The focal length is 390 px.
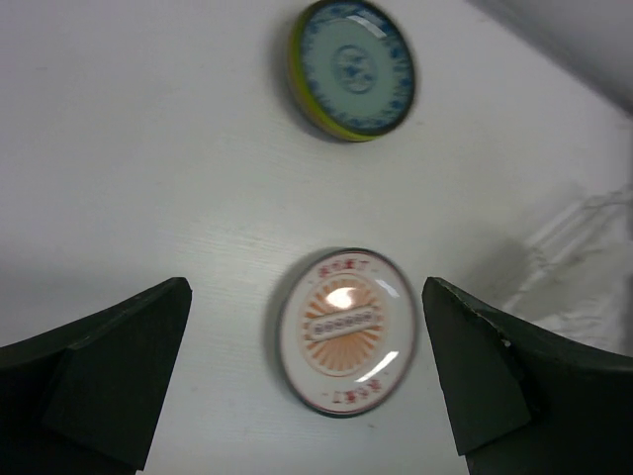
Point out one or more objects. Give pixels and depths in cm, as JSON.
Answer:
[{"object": "orange sunburst plate", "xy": [344, 330], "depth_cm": 41.8}]

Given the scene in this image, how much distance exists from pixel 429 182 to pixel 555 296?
298 mm

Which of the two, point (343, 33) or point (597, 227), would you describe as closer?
point (343, 33)

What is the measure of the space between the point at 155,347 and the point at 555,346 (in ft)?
0.355

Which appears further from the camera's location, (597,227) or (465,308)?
(597,227)

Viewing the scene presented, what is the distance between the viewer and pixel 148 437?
116 mm

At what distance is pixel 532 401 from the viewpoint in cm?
7.3

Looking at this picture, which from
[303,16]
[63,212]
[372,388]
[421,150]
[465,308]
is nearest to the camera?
[465,308]

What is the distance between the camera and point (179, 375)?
34.0 cm

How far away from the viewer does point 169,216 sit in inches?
13.49

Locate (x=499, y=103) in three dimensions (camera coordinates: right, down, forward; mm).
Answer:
(263, -203, 558)

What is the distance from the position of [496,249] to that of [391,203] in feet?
0.622

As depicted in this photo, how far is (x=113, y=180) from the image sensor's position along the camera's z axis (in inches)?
12.72

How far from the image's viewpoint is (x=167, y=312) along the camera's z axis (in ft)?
0.421

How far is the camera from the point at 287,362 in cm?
38.7

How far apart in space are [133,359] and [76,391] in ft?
0.078

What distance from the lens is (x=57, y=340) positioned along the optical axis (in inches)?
3.33

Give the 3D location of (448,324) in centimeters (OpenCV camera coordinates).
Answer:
(4.0, 2.5, 12.0)
